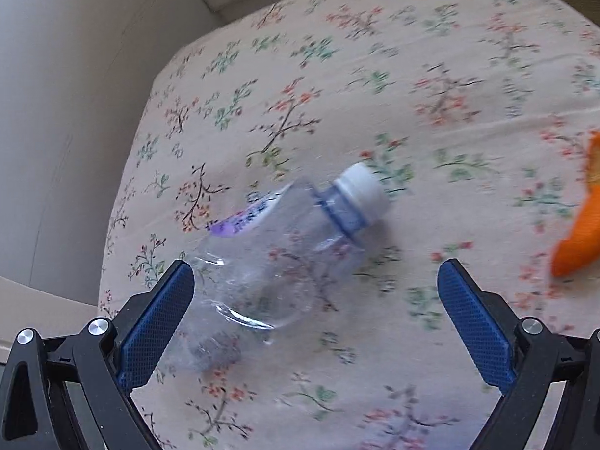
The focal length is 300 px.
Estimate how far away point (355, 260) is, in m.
0.172
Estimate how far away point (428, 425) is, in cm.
11.5
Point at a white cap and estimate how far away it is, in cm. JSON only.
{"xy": [362, 188], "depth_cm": 14.9}
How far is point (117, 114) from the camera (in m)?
0.447
